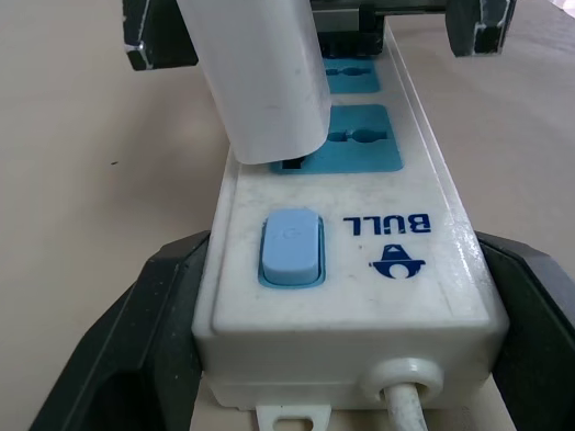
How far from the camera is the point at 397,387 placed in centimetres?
8.0

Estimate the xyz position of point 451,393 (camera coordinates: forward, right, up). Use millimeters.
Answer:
(88, 34, -37)

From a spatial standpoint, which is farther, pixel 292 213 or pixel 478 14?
pixel 292 213

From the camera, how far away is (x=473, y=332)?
0.242 feet

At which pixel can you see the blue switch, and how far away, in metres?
[291,246], 0.085 metres

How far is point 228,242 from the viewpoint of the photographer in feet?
0.299

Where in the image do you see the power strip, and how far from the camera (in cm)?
(356, 279), 8.2 cm

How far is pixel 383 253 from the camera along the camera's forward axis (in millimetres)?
87

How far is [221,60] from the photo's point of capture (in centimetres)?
8.3

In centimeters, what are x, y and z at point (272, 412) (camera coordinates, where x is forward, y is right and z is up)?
(9.2, -0.3, -4.2)

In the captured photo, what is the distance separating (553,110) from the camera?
0.185 m

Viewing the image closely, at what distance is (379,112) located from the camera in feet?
0.407

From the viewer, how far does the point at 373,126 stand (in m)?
0.118

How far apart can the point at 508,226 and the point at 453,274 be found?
66mm

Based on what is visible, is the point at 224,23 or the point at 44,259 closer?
the point at 224,23

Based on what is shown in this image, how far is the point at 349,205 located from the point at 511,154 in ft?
0.327

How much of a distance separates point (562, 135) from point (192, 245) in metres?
0.159

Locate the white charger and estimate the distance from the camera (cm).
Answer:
(256, 55), 8.3 cm

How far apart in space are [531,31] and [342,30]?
167 millimetres
